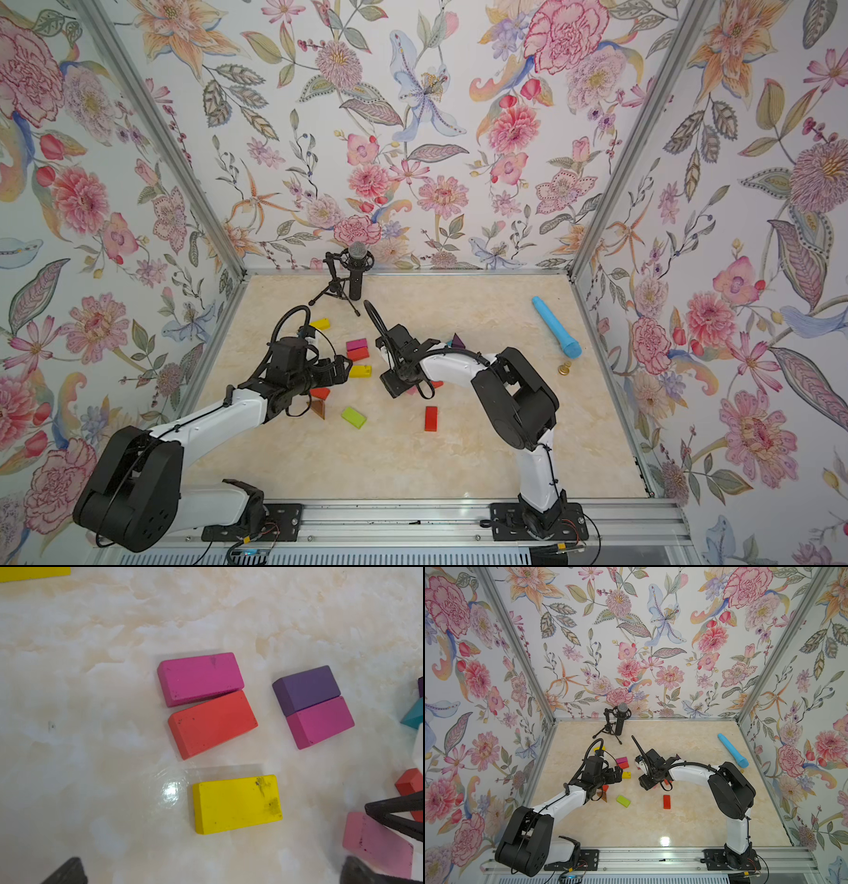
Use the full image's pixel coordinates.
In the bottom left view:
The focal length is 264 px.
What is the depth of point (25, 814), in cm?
14.1
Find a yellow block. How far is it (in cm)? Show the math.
Location: (236, 804)
Opposite edges: (193, 809), (279, 796)
Span in pixels = sqrt((279 - 193)^2 + (809 - 796)^2) = 87 px
Real span: about 6.2 cm
Distance = focal length * real span / span in pixels = 264 * 6.2 / 87 = 18.8 cm
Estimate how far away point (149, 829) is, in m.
0.16
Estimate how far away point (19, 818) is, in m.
0.14
